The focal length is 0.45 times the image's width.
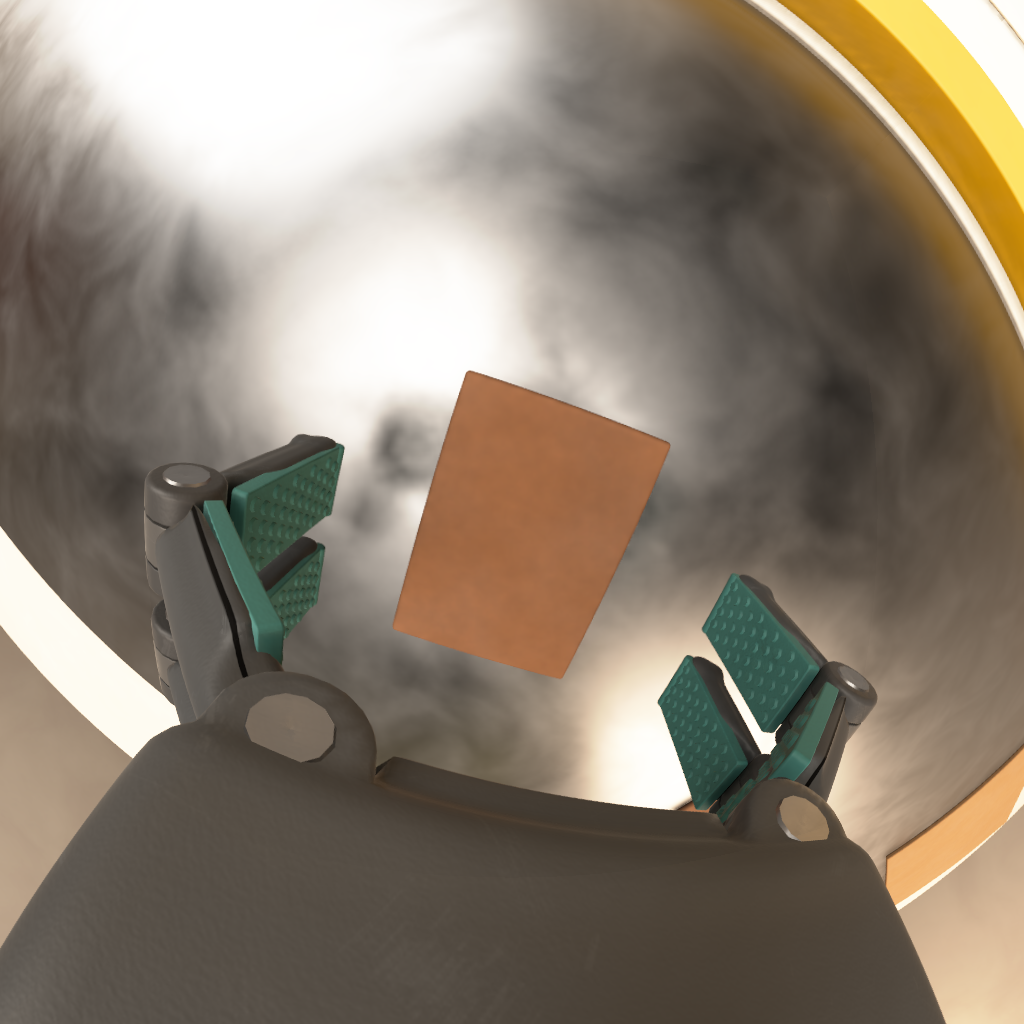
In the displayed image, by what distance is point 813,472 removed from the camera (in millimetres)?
148

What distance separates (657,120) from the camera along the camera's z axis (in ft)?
0.360

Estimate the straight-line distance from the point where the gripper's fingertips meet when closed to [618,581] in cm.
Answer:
5.1

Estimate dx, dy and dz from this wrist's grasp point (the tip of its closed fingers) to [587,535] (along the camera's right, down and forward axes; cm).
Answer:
(2.3, -1.4, 2.8)

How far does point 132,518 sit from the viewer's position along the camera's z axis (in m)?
0.162

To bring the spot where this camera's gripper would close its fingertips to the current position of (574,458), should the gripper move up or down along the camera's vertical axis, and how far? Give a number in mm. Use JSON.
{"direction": "up", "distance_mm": 39}

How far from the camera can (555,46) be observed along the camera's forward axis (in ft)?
0.330

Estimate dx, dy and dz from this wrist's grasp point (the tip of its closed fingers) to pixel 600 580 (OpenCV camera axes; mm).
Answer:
(29, 2, 33)

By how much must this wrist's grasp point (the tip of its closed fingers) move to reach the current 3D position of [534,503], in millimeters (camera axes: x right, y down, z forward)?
(5, -25, 24)

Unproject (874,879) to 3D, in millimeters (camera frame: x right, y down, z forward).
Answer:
(39, 40, 28)

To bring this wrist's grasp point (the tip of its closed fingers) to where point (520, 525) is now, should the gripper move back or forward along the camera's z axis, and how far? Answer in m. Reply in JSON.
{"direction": "forward", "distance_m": 0.027}

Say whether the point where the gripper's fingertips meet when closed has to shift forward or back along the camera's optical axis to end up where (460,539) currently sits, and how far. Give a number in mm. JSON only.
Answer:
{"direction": "forward", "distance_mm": 29}

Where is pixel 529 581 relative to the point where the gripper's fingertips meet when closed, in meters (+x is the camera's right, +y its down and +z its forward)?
(0.004, 0.002, 0.034)

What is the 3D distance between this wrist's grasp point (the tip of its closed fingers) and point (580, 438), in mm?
52

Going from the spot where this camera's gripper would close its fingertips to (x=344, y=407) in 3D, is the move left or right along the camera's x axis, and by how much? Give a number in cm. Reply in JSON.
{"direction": "left", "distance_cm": 5.8}

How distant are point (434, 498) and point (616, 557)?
6.5 cm

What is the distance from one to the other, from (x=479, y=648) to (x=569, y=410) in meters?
0.094

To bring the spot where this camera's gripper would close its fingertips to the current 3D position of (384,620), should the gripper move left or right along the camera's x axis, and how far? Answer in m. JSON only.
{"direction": "left", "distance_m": 0.051}

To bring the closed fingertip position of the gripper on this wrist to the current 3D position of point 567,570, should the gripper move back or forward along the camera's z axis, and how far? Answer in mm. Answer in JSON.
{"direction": "forward", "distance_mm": 32}
